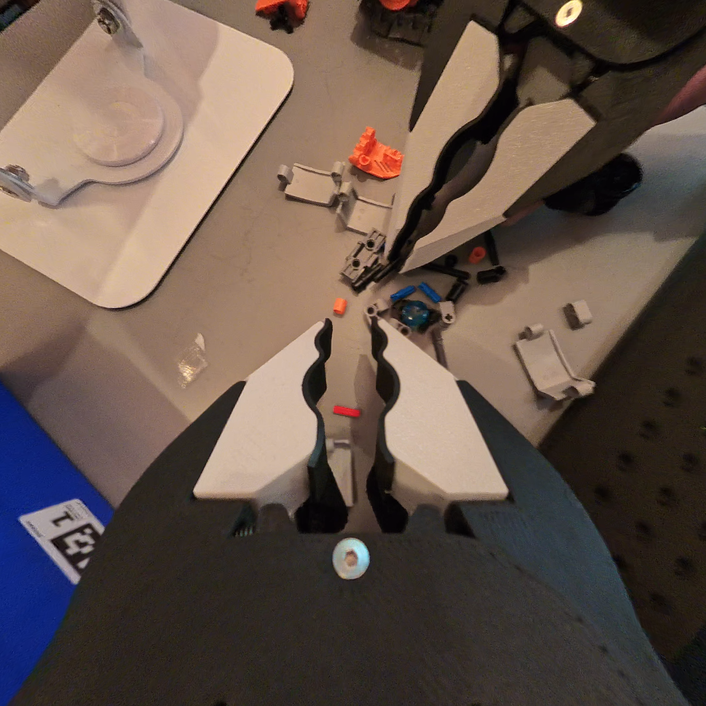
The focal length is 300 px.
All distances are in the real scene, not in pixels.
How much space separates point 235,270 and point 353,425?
0.419 feet

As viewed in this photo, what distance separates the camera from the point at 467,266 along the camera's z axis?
19.3cm

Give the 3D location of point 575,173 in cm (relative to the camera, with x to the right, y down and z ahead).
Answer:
(8.8, -7.1, 11.7)

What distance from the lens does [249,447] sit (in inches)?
2.87

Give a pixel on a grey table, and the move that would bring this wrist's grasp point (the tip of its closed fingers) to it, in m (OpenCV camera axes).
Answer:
(248, 267), offset (-0.070, -0.041, 0.046)

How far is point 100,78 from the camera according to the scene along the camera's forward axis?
0.715 ft

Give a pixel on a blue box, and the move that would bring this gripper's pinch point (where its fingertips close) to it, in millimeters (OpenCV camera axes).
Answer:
(30, 477), offset (-162, 78, -3)

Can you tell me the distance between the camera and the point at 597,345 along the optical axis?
0.181 metres

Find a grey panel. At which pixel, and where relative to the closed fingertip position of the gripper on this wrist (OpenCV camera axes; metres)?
(340, 466), offset (-0.007, 0.081, 0.020)

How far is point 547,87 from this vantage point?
4.81 inches

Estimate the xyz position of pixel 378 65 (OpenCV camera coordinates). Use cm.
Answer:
(1.9, -21.5, 22.1)

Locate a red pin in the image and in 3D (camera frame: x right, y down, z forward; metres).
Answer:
(346,411), at (-0.004, 0.035, 0.175)

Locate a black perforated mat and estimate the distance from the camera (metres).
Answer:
[649,420], 0.153 metres

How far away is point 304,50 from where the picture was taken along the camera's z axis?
0.738ft

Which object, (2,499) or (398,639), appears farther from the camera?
(2,499)

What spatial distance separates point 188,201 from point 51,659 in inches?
9.02

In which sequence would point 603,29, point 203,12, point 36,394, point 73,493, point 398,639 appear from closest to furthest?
1. point 398,639
2. point 603,29
3. point 73,493
4. point 36,394
5. point 203,12

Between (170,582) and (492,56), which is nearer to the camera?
(170,582)

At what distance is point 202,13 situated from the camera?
233 millimetres

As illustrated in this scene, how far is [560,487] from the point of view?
64 millimetres

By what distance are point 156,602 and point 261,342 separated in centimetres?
15.4

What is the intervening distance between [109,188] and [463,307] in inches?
10.04
